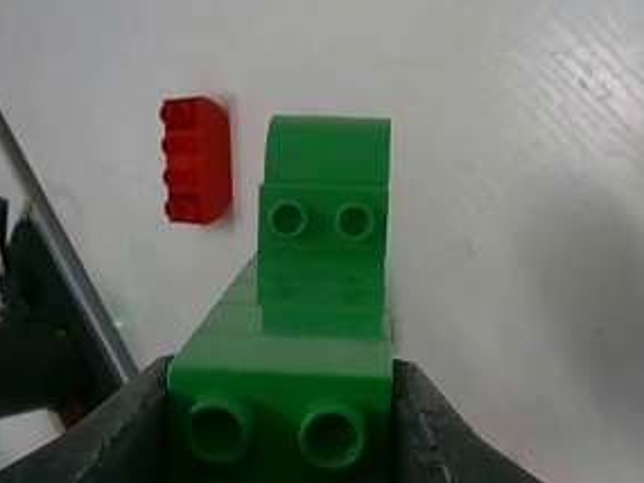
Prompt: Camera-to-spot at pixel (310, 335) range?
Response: About 15.9 cm.

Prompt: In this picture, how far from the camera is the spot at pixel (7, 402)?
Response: Depth: 54.2 cm.

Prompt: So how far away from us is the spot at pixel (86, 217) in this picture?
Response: 56.9 cm from the camera.

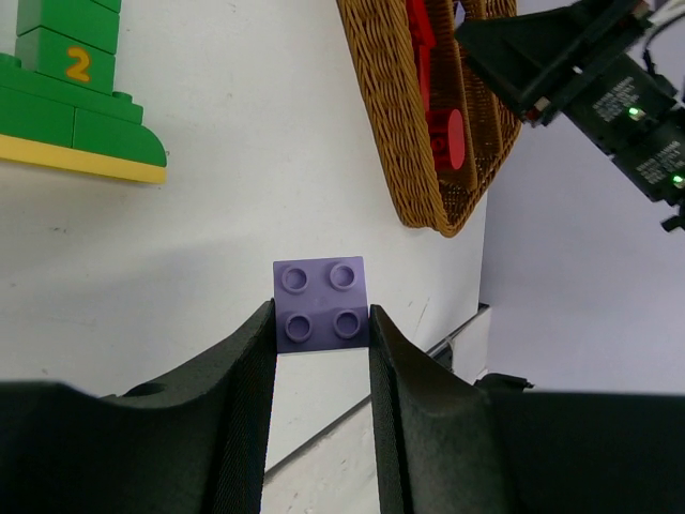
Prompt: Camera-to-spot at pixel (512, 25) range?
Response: About 29.6 cm.

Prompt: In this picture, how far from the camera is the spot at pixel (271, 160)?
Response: Depth: 32.6 cm.

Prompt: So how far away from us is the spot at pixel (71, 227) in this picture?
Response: 22.1 cm from the camera.

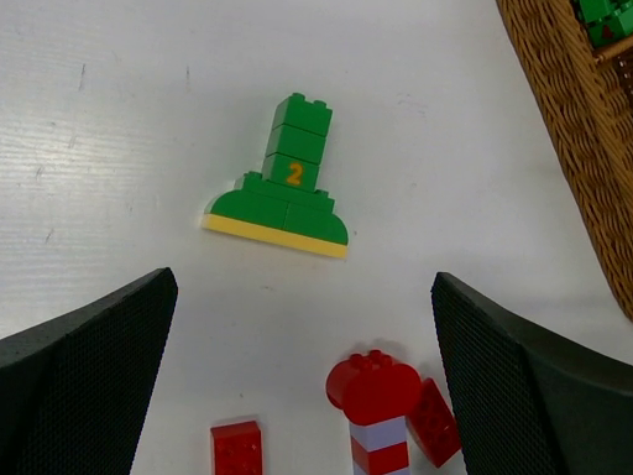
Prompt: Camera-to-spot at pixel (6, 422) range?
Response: About 7.3 cm.

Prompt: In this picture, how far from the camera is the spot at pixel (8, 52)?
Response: Depth: 28.1 cm.

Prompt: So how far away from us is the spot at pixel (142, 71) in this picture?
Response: 30.8 cm from the camera.

